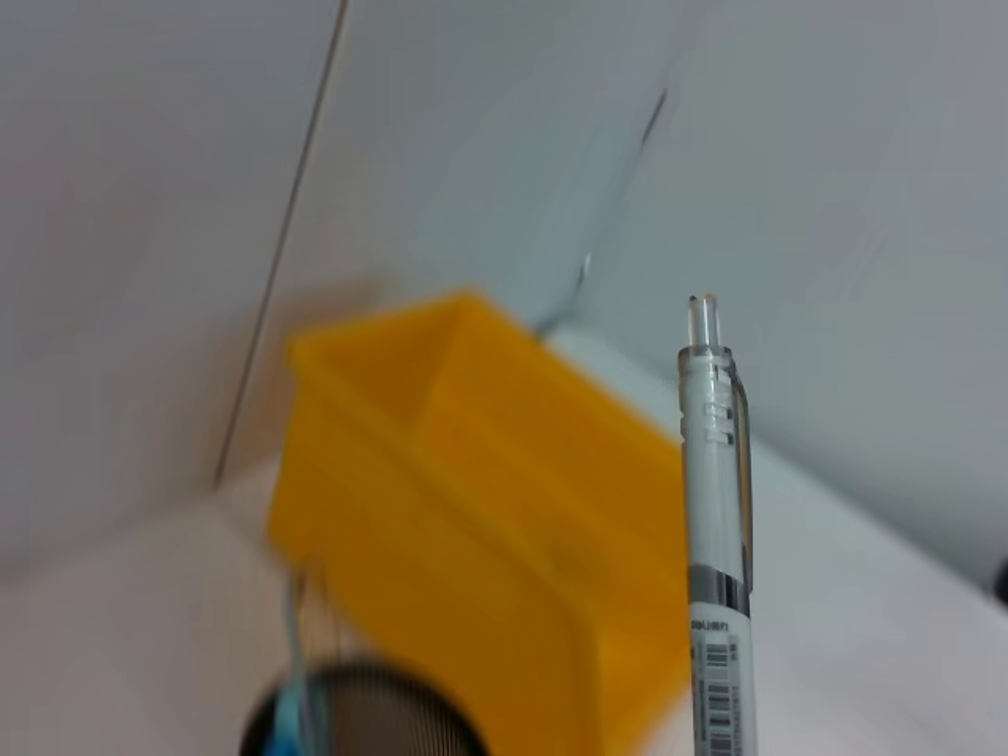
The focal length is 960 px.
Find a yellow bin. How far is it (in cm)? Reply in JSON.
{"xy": [484, 511], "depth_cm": 39.1}
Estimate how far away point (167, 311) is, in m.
0.415
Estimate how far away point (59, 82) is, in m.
0.315
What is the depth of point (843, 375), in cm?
74.4
